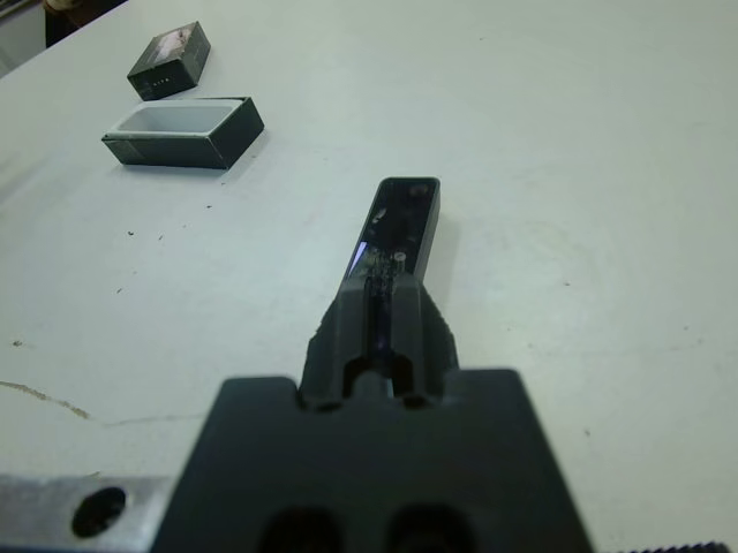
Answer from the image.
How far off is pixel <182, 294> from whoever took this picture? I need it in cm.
Pixel <182, 294> sits about 16.4 cm away.

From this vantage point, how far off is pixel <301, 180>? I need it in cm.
Somewhere near 19.9 cm.

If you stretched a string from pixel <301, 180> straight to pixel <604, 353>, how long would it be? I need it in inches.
~6.8 in

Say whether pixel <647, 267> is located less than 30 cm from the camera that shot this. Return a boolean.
true

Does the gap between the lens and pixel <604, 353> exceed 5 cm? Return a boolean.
true

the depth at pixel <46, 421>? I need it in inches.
Maybe 5.4 in.

